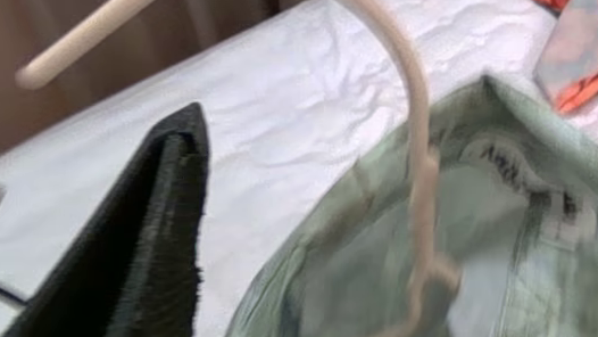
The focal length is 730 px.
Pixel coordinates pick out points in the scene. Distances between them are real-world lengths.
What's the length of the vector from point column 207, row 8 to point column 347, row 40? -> 97.9 cm.
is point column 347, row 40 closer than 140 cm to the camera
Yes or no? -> Yes.
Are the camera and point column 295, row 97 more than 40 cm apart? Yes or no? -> Yes.
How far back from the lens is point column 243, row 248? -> 76.9 cm.
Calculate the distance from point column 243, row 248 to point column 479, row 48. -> 41.9 cm.
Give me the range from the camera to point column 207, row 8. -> 190.6 cm.
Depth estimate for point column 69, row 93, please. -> 181.8 cm.
